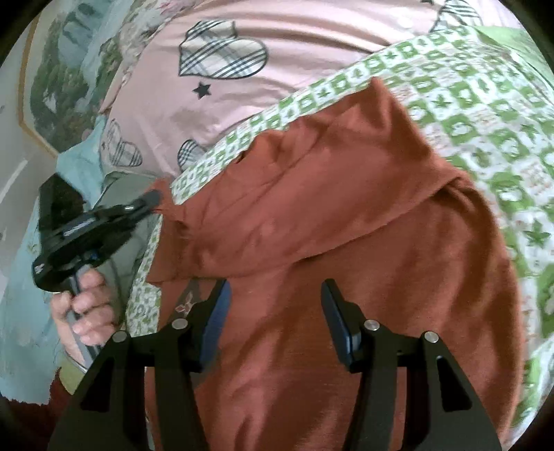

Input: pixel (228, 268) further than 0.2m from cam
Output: yes
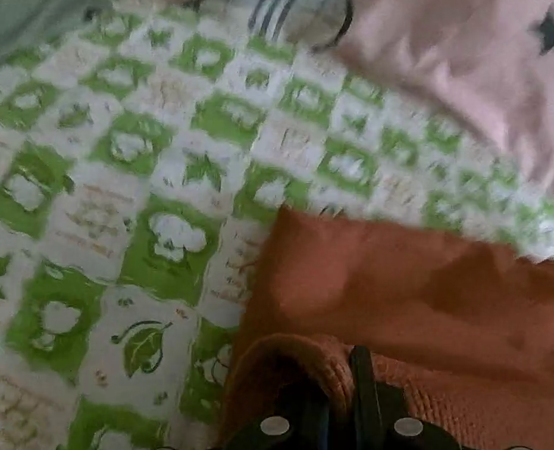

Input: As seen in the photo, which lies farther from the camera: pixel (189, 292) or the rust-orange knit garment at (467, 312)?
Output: rust-orange knit garment at (467, 312)
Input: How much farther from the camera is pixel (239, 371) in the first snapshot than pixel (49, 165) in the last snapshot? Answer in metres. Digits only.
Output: 0.024
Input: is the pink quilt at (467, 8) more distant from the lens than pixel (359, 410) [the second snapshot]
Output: yes
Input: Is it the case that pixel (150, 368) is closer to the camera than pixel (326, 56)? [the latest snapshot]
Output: yes
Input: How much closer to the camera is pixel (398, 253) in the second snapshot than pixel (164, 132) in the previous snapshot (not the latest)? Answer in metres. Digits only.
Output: 0.298
